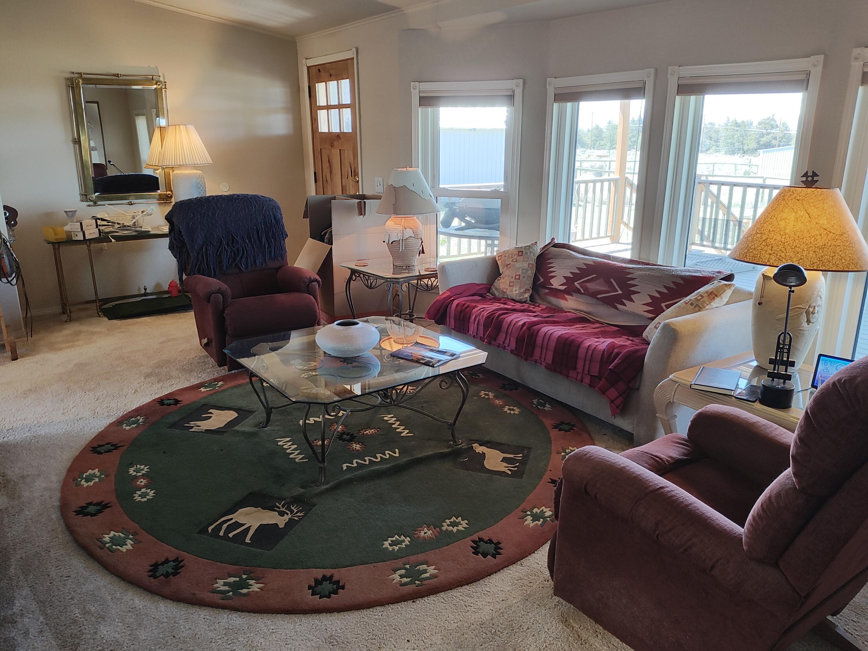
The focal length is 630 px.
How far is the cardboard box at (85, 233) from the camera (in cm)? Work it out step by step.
Edge pixels: (71, 236), (99, 232)
True span: about 22.5 cm
Apparent span = sqrt((99 - 71)^2 + (236 - 232)^2) = 28 px
Depth = focal length * true span / apparent span = 630 * 22.5 / 28 = 506.2 cm
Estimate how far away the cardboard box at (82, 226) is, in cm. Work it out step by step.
Edge pixels: (64, 228), (96, 223)
True span: about 26.5 cm
Apparent span = sqrt((96 - 64)^2 + (228 - 223)^2) = 32 px
Depth = focal length * true span / apparent span = 630 * 26.5 / 32 = 521.7 cm
